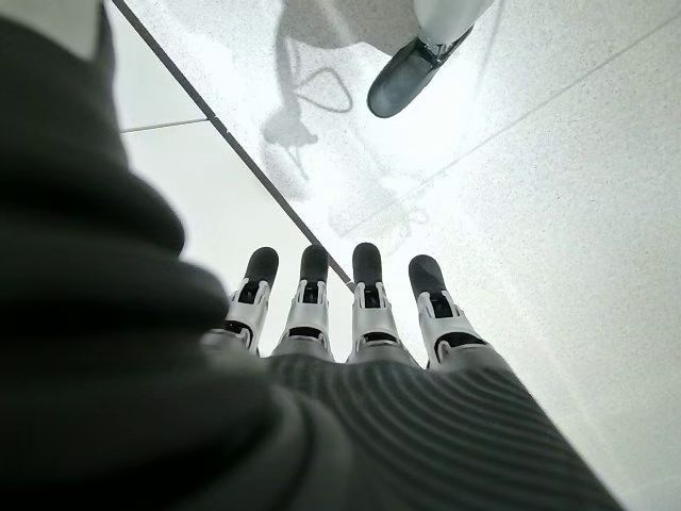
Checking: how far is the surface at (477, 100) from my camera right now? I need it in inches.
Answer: around 19.8 in
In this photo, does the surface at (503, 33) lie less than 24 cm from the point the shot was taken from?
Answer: no
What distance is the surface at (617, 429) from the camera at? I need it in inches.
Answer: around 29.2 in
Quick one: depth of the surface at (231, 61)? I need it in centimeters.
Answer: around 52.4 cm
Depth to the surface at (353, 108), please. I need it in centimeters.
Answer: around 52.8 cm
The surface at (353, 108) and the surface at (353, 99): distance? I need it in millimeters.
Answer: around 13 mm
